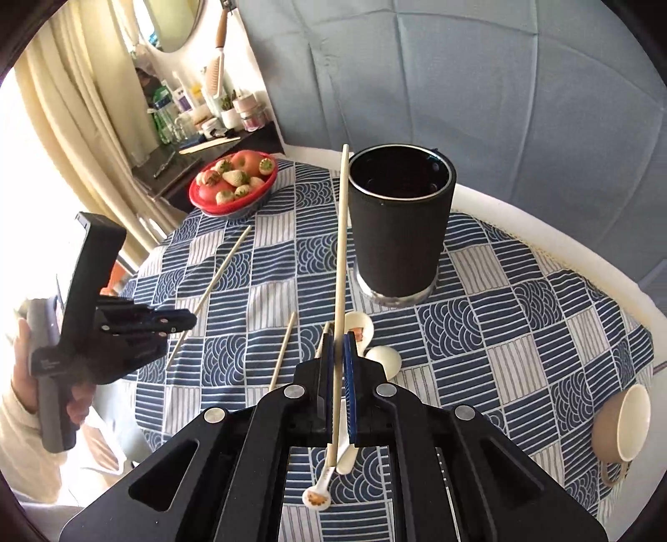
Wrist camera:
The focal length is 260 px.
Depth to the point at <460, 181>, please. Approximately 41.0 centimetres.
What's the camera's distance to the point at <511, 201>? 35.8 centimetres or so.
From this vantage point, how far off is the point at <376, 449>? It's 22.5 centimetres away.
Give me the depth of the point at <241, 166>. I'd estimate 43.0 centimetres.
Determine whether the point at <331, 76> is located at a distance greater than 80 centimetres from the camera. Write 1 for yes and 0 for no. 0
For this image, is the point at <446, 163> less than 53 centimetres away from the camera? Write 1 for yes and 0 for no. 1
